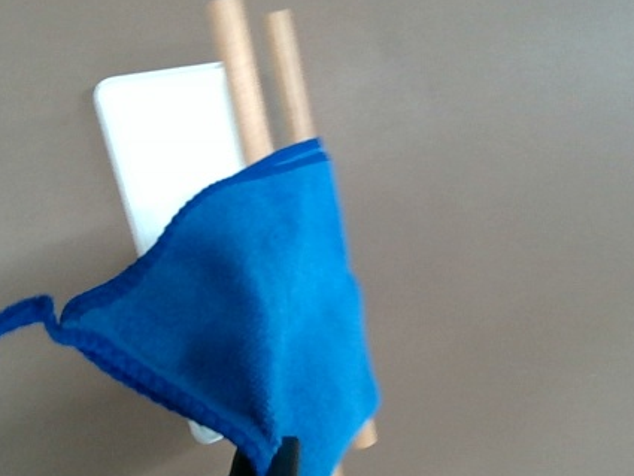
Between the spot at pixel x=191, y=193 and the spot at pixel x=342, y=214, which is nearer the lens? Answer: The spot at pixel x=191, y=193
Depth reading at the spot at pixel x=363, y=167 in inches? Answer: Roughly 17.9 in
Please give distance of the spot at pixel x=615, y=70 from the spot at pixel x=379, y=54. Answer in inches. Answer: Roughly 12.0 in
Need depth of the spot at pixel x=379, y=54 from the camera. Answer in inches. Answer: Roughly 18.4 in
